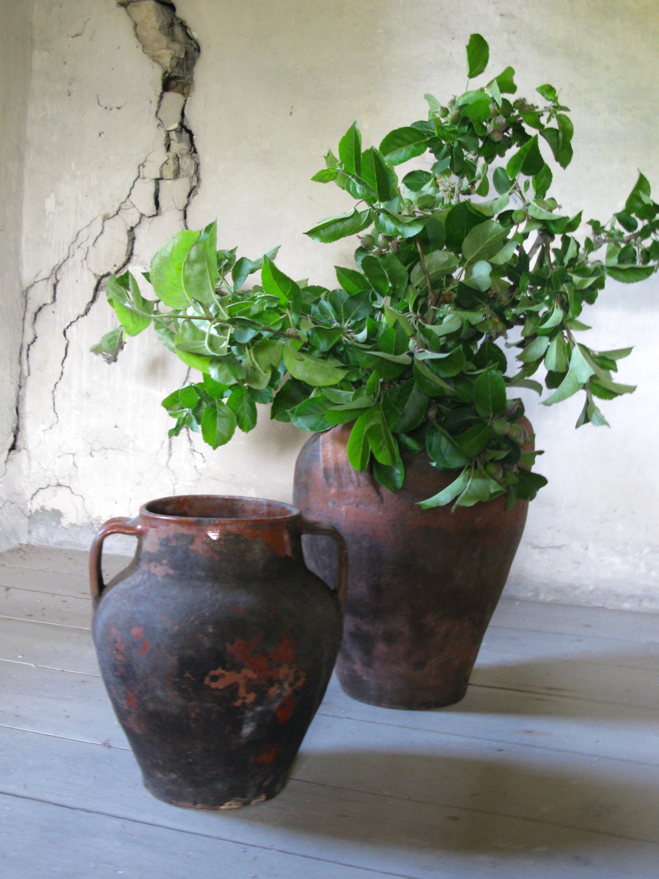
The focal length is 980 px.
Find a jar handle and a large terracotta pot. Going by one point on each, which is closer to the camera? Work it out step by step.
Jar handle: pixel (98, 549), depth: about 98.7 cm
Large terracotta pot: pixel (216, 645), depth: about 89.0 cm
Comparison: 89.0 < 98.7
Closer to the camera: large terracotta pot
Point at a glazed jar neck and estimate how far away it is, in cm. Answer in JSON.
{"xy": [219, 548], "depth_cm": 92.5}
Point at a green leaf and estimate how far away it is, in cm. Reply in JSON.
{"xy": [202, 266], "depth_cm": 96.6}
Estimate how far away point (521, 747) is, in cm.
109.9
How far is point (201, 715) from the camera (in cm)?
90.2
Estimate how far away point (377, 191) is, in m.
1.041
